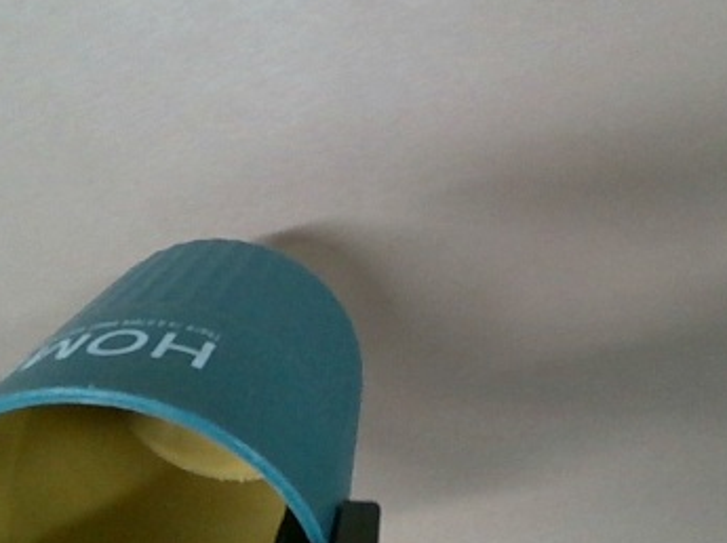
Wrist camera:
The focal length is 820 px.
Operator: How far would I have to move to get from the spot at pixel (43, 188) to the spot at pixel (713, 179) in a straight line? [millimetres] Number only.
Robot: 217
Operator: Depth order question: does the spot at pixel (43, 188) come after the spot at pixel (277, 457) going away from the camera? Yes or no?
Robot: yes
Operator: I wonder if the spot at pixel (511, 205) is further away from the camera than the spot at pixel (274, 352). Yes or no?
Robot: yes
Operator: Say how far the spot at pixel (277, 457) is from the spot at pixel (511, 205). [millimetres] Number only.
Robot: 140
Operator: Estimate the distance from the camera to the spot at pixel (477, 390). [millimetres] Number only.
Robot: 274
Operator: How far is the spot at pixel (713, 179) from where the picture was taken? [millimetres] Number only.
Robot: 243
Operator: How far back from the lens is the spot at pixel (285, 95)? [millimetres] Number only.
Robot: 256
